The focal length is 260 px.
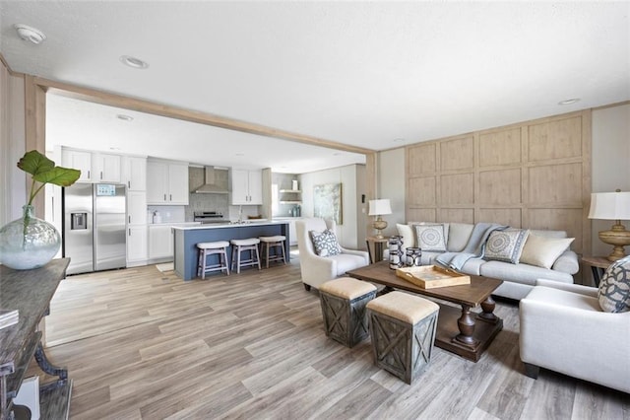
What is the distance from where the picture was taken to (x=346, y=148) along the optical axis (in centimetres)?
500

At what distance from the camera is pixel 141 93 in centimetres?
261

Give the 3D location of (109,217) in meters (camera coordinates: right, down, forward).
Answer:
(-3.96, 0.14, 5.06)

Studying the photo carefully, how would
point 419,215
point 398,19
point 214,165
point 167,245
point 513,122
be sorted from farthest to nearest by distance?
point 214,165 → point 167,245 → point 419,215 → point 513,122 → point 398,19

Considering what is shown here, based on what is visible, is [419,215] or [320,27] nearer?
[320,27]

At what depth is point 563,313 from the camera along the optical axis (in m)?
1.74

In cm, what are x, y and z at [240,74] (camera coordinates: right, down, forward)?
(-65, -118, 228)

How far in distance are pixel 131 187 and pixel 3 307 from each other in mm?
5099

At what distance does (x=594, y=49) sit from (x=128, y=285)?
5997mm

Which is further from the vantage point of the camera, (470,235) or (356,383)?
(470,235)

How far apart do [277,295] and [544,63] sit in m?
3.66

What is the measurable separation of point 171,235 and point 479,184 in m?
6.17

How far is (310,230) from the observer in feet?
12.4

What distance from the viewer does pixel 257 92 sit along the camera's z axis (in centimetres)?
263

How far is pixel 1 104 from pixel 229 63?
1.76 m

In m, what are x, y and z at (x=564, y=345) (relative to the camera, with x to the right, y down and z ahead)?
(1.64, 0.89, 1.72)

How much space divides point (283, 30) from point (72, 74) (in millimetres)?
1951

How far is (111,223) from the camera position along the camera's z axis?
509 centimetres

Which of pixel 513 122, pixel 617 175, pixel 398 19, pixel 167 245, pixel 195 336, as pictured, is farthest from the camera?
pixel 167 245

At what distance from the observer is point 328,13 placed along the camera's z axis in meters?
1.56

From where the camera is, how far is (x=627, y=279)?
1.67 m

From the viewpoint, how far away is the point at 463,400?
1656 mm

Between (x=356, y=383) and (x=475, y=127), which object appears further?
(x=475, y=127)
